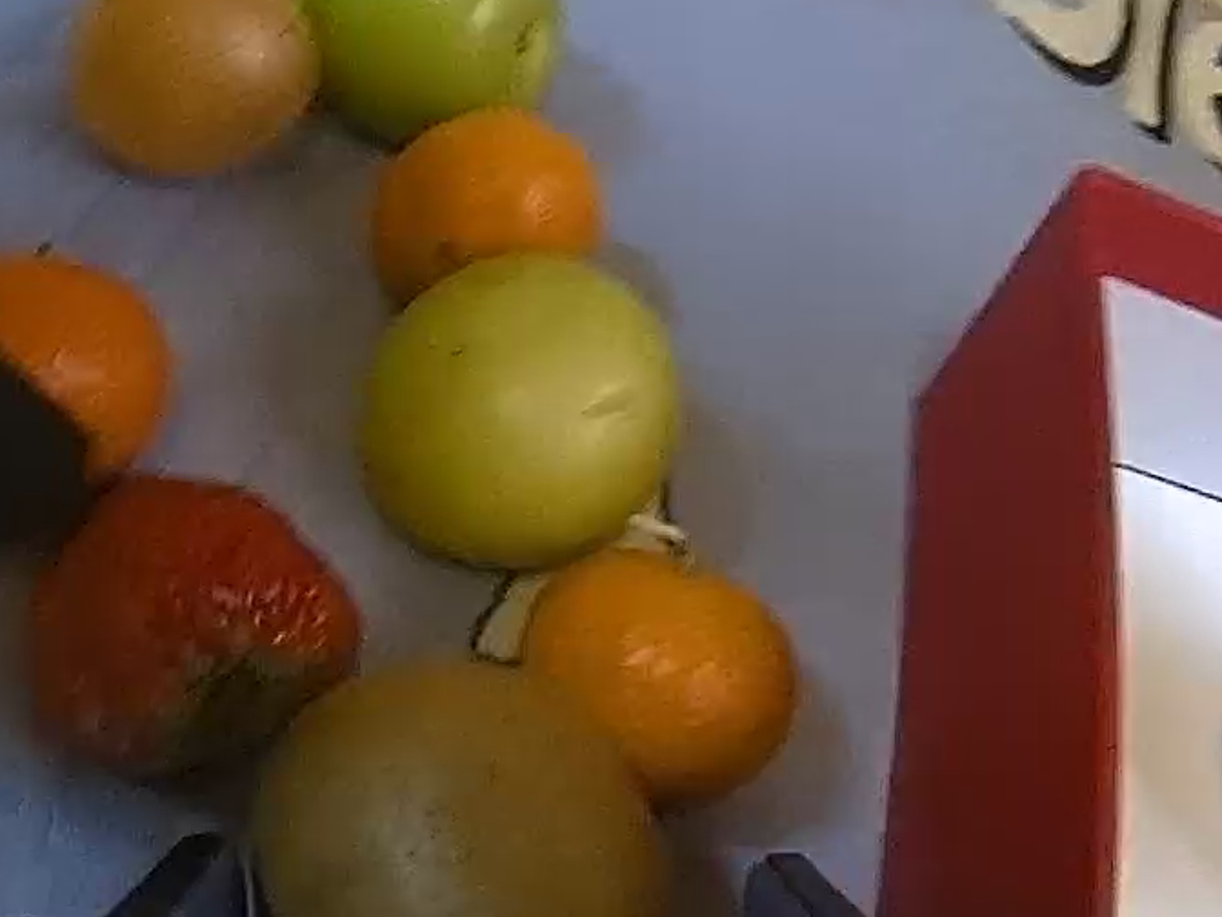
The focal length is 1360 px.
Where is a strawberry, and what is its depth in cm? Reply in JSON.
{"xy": [188, 619], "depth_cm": 16.7}
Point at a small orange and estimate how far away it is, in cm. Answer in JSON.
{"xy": [491, 182], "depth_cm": 21.6}
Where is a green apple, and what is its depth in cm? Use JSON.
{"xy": [520, 397], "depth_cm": 19.4}
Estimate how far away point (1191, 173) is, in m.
0.316
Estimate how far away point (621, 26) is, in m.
0.282
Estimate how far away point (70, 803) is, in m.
0.185
